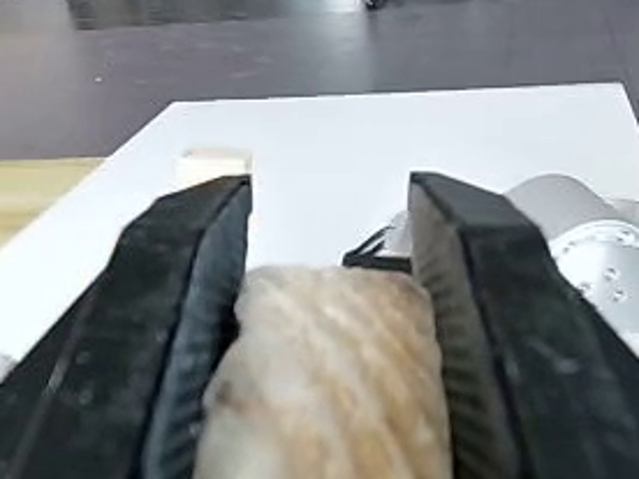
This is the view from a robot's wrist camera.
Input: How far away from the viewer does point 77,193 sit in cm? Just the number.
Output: 84.9
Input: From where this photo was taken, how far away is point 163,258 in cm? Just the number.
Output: 7.4
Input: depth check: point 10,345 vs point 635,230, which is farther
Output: point 10,345
